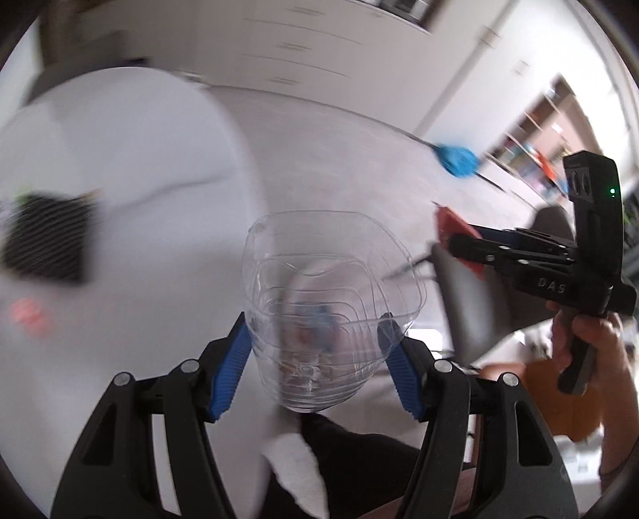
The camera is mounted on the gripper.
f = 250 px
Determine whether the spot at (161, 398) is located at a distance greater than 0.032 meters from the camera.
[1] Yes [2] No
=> 1
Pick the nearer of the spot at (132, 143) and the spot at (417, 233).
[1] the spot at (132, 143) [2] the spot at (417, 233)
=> 1
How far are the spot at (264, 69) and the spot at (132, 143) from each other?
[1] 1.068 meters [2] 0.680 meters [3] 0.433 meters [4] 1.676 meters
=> 4
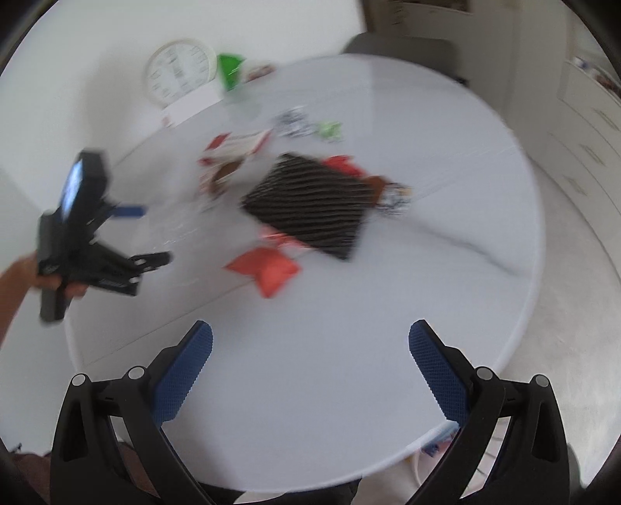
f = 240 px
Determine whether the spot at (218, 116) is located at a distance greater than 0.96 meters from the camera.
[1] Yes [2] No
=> 2
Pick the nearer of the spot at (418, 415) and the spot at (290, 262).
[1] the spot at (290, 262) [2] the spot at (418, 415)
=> 2
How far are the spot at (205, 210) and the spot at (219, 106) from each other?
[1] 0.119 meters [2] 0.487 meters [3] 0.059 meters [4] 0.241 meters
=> 2
